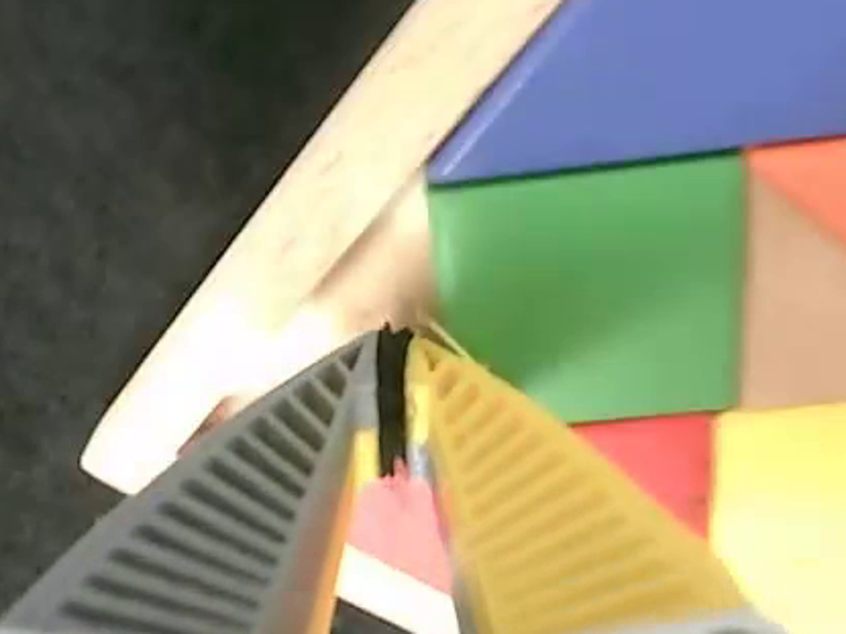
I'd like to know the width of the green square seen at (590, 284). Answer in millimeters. 36
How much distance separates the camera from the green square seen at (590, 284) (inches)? 4
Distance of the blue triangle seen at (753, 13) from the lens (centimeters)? 10
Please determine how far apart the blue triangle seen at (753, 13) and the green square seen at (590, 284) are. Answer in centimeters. 4
